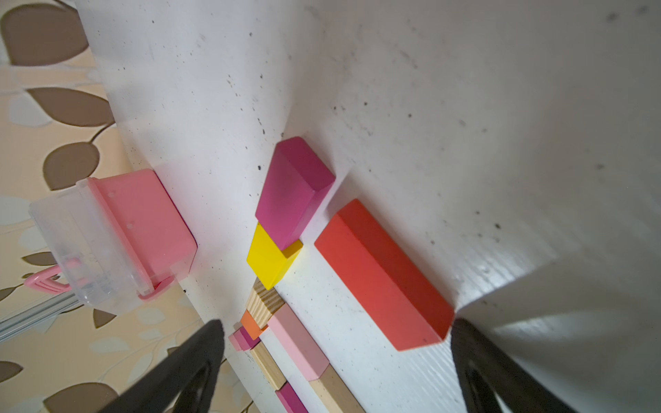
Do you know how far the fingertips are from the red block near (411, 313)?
That's about 3.2 centimeters.
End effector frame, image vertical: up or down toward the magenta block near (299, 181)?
That's a move up.
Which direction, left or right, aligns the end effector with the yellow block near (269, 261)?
I'm going with left.
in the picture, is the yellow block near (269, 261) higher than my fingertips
Yep.
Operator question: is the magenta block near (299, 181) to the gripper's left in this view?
yep
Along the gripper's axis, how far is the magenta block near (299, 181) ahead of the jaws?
Approximately 3.4 centimeters.
